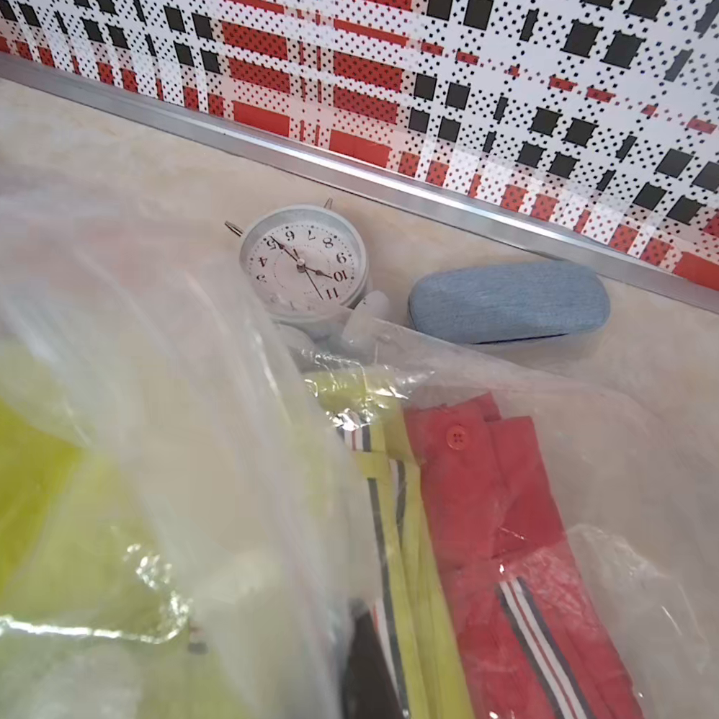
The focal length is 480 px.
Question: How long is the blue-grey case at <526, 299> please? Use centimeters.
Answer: about 17.4 cm

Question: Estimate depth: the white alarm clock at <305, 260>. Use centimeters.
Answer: about 38.8 cm

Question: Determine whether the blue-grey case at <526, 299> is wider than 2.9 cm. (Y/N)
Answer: Y

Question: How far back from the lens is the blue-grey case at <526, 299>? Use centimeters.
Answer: about 41.7 cm

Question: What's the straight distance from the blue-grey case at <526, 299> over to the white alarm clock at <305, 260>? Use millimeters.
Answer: about 193 mm

